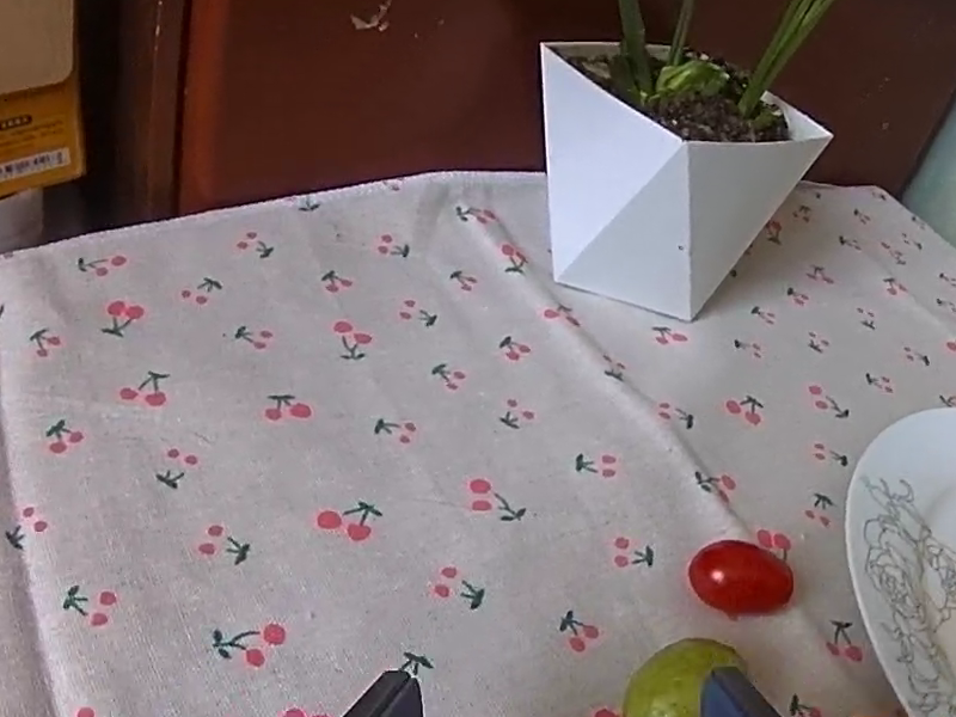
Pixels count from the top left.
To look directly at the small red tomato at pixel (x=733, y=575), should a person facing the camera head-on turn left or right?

left

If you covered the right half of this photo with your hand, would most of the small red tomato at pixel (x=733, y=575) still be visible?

no

